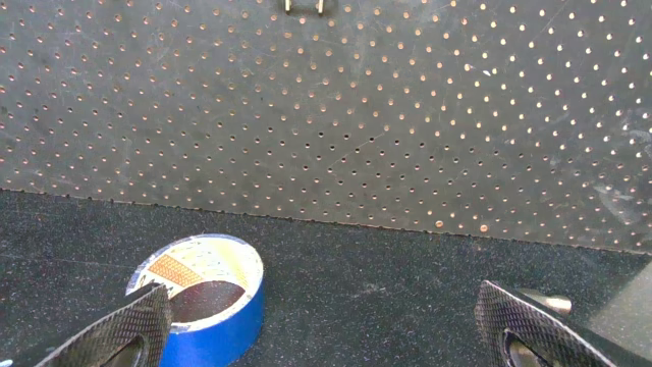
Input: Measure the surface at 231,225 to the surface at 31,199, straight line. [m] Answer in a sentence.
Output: The vector from the surface at 231,225 to the surface at 31,199 has a length of 0.23 metres.
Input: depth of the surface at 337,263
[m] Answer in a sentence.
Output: The z-distance from the camera to the surface at 337,263 is 0.33 metres.
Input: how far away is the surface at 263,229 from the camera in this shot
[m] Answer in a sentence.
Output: The surface at 263,229 has a depth from the camera of 0.36 metres.
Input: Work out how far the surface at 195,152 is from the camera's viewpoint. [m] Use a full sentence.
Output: The distance from the camera to the surface at 195,152 comes out to 0.35 metres.
